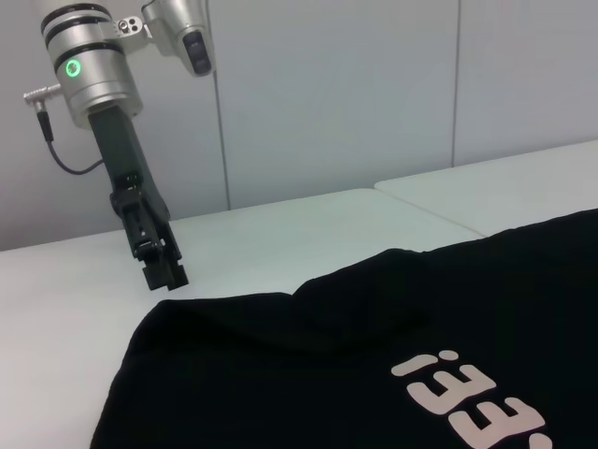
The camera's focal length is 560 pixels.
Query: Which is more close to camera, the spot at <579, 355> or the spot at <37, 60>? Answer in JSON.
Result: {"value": "spot at <579, 355>"}
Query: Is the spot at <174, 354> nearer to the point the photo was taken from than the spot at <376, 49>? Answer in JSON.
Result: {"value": true}
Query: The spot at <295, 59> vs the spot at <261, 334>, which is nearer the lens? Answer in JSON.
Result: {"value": "spot at <261, 334>"}
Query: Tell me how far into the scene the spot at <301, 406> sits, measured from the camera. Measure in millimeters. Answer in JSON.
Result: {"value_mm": 375}
